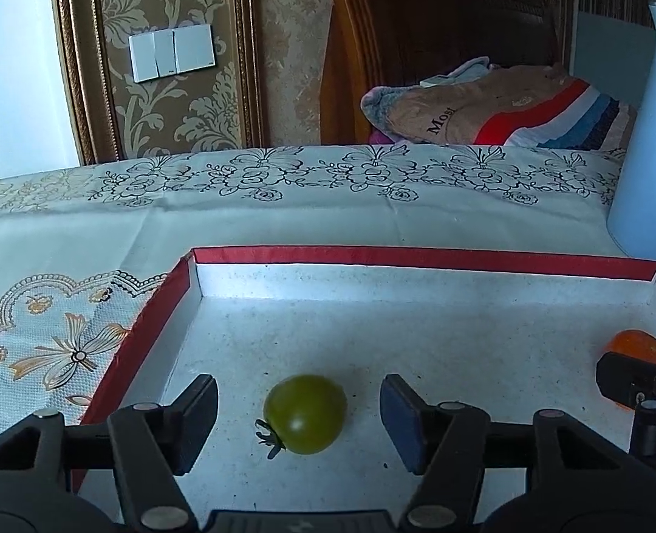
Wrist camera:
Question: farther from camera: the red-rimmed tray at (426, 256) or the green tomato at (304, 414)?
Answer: the red-rimmed tray

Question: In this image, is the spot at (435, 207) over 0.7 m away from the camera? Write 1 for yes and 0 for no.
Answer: 0

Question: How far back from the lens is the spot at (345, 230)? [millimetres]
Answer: 348 mm

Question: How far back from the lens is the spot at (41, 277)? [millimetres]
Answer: 296 mm

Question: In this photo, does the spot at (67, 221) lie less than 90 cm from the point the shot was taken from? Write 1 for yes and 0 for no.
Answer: 1

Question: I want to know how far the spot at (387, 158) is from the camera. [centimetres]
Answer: 48.6 cm

